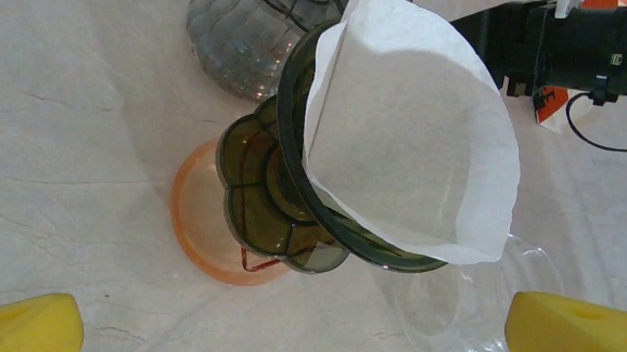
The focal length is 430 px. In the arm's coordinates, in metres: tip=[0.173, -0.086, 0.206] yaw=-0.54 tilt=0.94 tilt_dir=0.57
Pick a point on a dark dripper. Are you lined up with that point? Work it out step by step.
Dark dripper: at (274, 207)
Spot straight below the gripper: (120, 315)
Offset right in the image ≈ 0.051 m
Offset up in the image ≈ 0.051 m
Image right, in the arm's axes = (cos(yaw), sin(yaw)) = (cos(-0.54), sin(-0.54)) = (0.858, -0.514)
Image up, in the arm's axes = (-sin(yaw), cos(yaw)) = (0.514, 0.858)
Move = offset right × image right + offset up × image up = 0.051 × (0.858, -0.514) + 0.051 × (0.514, 0.858) = (0.070, 0.018) m
New position = tip + move = (0.173, -0.086) + (0.070, 0.018) = (0.243, -0.068) m
Length of the move = √(0.070² + 0.018²) = 0.072 m
Lined up (within 0.02 m)? 0.072 ≥ 0.02, so no
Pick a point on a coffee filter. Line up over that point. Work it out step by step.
Coffee filter: at (417, 143)
Spot straight below the gripper: (120, 315)
Offset right in the image ≈ 0.096 m
Offset up in the image ≈ 0.075 m
Image right, in the arm's axes = (cos(yaw), sin(yaw)) = (cos(-0.54), sin(-0.54)) = (0.858, -0.514)
Image up, in the arm's axes = (-sin(yaw), cos(yaw)) = (0.514, 0.858)
Move = offset right × image right + offset up × image up = 0.096 × (0.858, -0.514) + 0.075 × (0.514, 0.858) = (0.121, 0.015) m
New position = tip + move = (0.173, -0.086) + (0.121, 0.015) = (0.294, -0.071) m
Length of the move = √(0.121² + 0.015²) = 0.122 m
Already lined up (within 0.02 m)? 0.122 ≥ 0.02, so no
